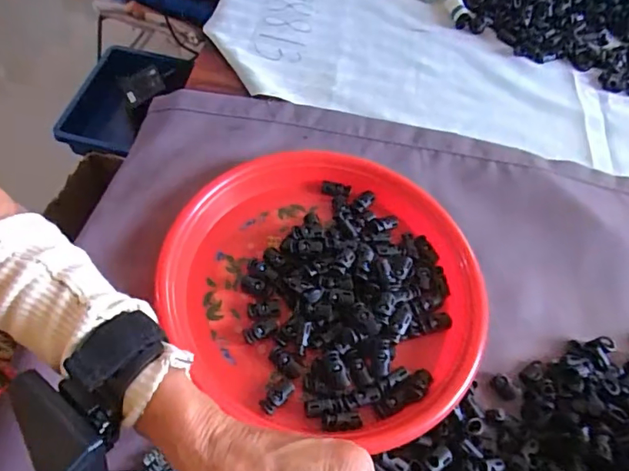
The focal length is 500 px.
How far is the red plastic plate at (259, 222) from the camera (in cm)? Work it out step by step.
Edge pixels: (153, 302), (487, 302)
True span ~ 27.6 cm
Span in the image = 487 - 153 = 334 px
Depth = focal length * true span / span in the image = 500 * 27.6 / 334 = 41.3 cm
